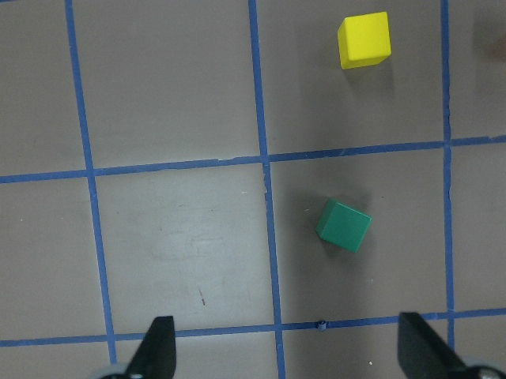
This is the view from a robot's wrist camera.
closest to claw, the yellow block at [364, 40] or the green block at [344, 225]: the green block
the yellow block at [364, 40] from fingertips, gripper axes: 113 mm to the right; 201 mm up; 290 mm forward
